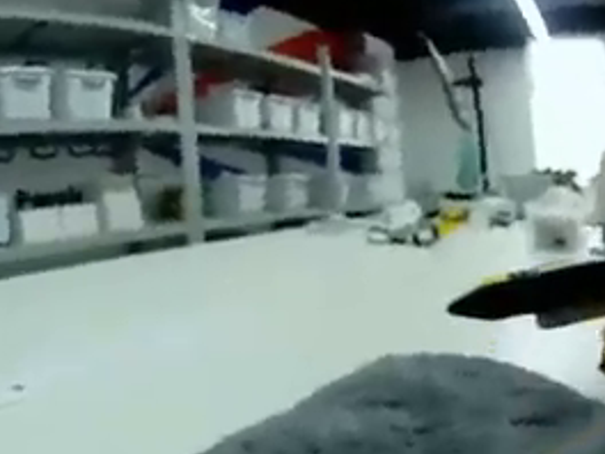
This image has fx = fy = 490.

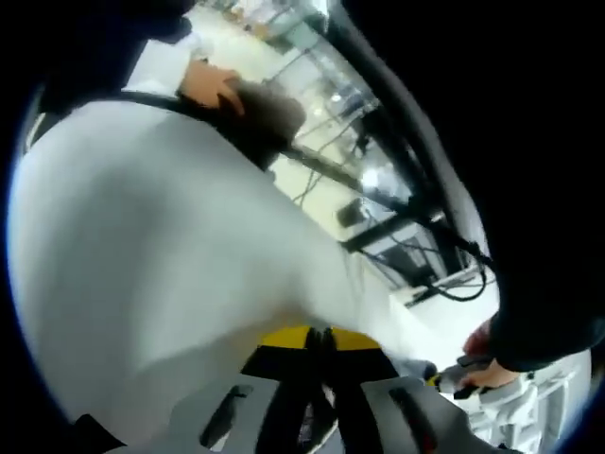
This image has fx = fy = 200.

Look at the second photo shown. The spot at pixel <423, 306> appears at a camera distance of 228 centimeters.
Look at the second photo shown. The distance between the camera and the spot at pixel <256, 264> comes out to 11 centimeters.
